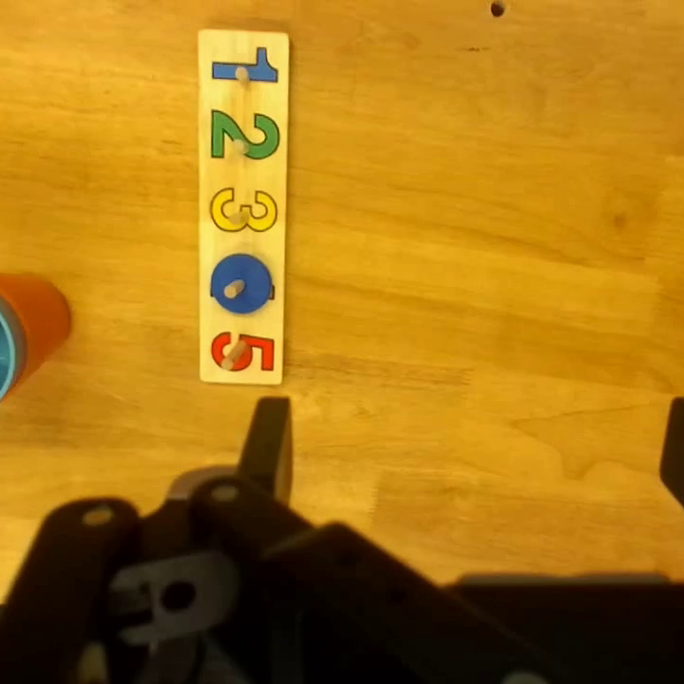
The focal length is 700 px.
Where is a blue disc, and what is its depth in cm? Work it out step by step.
Pixel: (239, 267)
Edges: (219, 262), (263, 305)
Size in the image = √((263 − 219)² + (305 − 262)²) = 62 px
Real size ≈ 3.9 cm
Depth = focal length × real size / size in the image = 700 × 3.9 / 62 = 44.0 cm
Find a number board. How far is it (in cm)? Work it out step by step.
Pixel: (244, 55)
Edges: (199, 207), (286, 207)
Size in the image = 286 − 199 = 87 px
Real size ≈ 5.5 cm
Depth = focal length × real size / size in the image = 700 × 5.5 / 87 = 44.3 cm
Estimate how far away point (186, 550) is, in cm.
10.9
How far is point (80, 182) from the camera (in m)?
0.44
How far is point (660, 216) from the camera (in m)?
0.45
